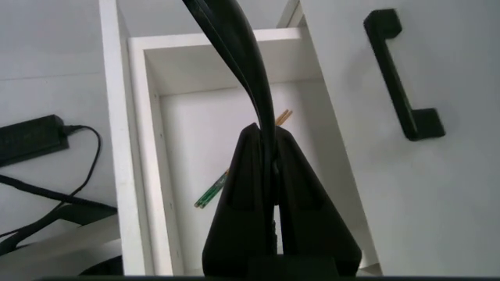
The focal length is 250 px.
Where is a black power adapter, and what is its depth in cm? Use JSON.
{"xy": [33, 137], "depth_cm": 70.0}
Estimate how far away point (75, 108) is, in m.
0.76
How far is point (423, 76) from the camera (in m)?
0.18
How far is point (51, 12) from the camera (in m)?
0.82
